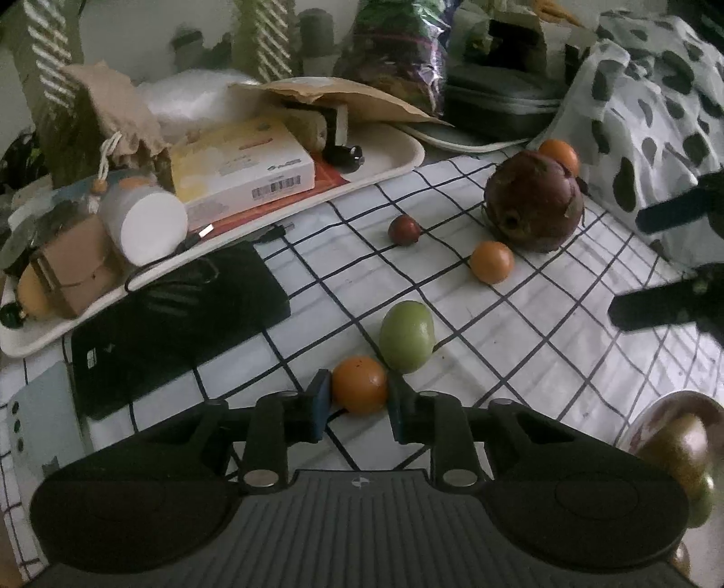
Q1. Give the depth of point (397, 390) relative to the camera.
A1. 4.9 inches.

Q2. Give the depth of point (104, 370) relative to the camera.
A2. 5.9 inches.

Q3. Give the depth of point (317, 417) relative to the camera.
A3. 4.3 inches.

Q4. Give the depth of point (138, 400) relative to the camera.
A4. 6.0 inches.

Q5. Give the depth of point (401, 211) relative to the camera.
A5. 10.1 inches.

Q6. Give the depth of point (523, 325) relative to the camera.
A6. 7.7 inches.

